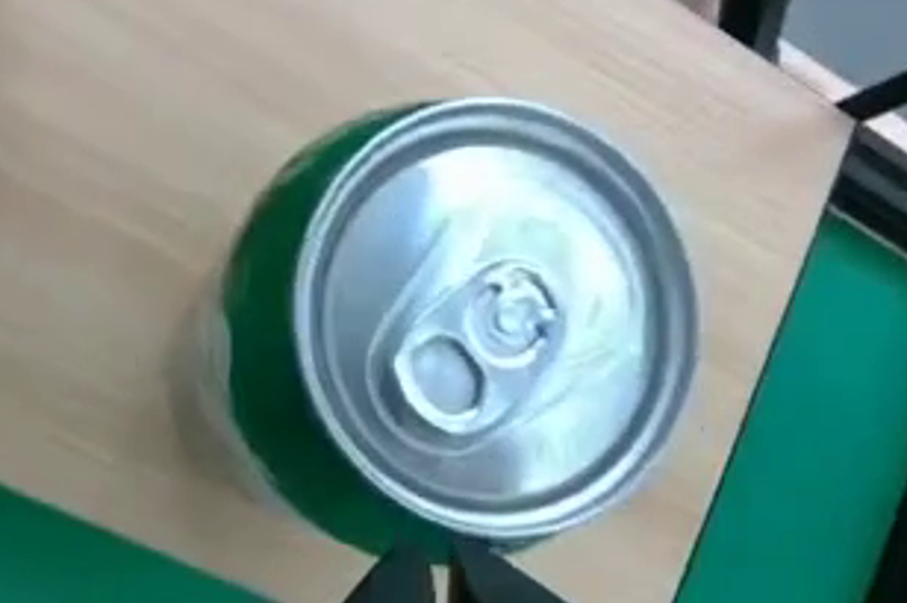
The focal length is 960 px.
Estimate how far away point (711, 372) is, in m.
0.27
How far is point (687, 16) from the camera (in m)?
0.27
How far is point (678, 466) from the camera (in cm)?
26.6
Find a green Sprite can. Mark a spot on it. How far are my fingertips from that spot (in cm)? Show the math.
Where the fingertips would meet: pixel (458, 596), depth ~ 10.9 cm
Green Sprite can: pixel (446, 339), depth ~ 12.4 cm
Ahead = object depth - fingertip depth = 12.4 - 10.9 = 1.5 cm
Right of the fingertips ~ 0.0 cm
Down from the fingertips ~ -3.1 cm
Total distance = sqrt(ahead**2 + right**2 + down**2) = sqrt(1.5**2 + 0.0**2 + (-3.1)**2) = 3.4 cm
